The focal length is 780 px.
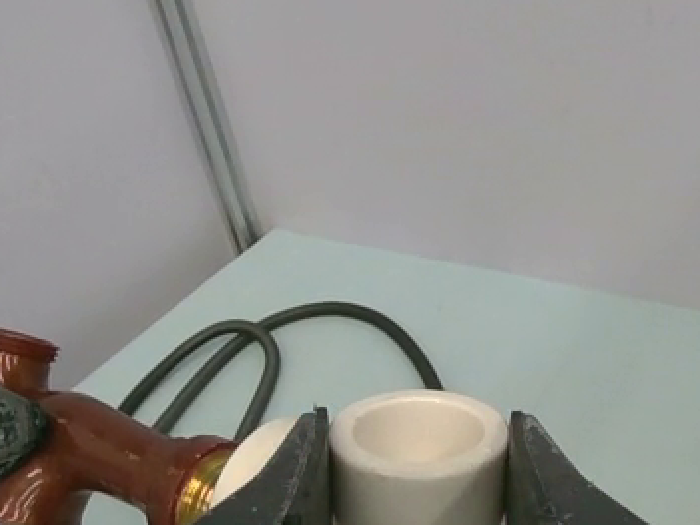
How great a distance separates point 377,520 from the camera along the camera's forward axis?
0.13 metres

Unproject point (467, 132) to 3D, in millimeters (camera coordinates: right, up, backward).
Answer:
(108, 117, -722)

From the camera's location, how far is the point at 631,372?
625 millimetres

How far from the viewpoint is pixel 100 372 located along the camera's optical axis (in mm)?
781

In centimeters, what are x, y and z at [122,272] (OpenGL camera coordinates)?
(-24.1, -1.3, -86.2)

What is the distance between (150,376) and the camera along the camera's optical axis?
74.2 cm

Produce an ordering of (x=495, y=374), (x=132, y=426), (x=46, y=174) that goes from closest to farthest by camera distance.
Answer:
(x=132, y=426) → (x=495, y=374) → (x=46, y=174)

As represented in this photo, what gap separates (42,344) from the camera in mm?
227

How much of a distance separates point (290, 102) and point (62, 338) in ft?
1.09

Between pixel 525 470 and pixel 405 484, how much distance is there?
0.80 inches

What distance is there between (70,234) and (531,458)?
0.76 meters

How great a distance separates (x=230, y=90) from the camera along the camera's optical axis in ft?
2.88

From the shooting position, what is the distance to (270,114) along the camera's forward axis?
0.86 meters

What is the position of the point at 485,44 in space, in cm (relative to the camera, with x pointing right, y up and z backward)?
(11.4, 18.1, -66.4)

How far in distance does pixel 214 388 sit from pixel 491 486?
2.033 feet

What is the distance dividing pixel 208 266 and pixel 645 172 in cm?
52.8

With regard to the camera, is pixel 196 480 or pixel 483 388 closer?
pixel 196 480

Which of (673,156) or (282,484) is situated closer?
(282,484)

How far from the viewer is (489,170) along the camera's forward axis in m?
0.73

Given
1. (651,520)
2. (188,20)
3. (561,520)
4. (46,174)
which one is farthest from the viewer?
(188,20)

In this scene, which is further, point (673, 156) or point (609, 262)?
point (609, 262)

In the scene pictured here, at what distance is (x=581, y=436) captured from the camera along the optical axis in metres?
0.58

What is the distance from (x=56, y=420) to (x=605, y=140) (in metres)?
0.54
